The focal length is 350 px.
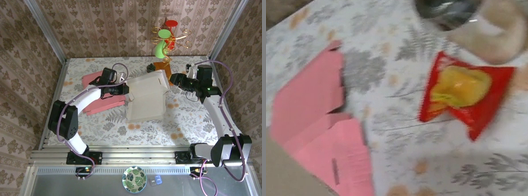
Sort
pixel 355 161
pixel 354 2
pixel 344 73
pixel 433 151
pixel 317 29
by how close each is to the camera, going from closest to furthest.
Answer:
pixel 433 151 < pixel 355 161 < pixel 344 73 < pixel 354 2 < pixel 317 29

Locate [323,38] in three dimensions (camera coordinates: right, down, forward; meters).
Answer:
(-0.138, -0.110, 0.648)

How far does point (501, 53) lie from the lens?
1.156ft

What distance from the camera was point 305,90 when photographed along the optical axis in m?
0.61

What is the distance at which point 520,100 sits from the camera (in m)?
0.34

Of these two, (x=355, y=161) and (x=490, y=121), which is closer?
(x=490, y=121)

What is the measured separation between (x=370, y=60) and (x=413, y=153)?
176 millimetres

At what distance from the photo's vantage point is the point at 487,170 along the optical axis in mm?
344

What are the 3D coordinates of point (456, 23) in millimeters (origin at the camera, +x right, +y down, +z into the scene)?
(50, -62, 300)

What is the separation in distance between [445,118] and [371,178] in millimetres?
134

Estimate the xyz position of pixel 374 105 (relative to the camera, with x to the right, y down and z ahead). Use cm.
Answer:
(-3.2, 1.0, 49.2)

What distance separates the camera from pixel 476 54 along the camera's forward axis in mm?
361

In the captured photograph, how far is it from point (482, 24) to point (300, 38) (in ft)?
1.61

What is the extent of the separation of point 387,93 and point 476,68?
0.14 m

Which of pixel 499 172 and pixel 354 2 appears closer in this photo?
pixel 499 172

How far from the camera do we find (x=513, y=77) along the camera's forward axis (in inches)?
13.93

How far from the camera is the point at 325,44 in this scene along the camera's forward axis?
639 millimetres

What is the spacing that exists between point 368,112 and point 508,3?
248 mm

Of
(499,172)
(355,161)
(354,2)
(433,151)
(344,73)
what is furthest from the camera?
(354,2)

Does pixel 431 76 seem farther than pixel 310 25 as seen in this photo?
No

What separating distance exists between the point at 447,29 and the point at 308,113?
12.88 inches

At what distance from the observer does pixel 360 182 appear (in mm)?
446

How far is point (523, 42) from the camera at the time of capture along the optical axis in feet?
1.14
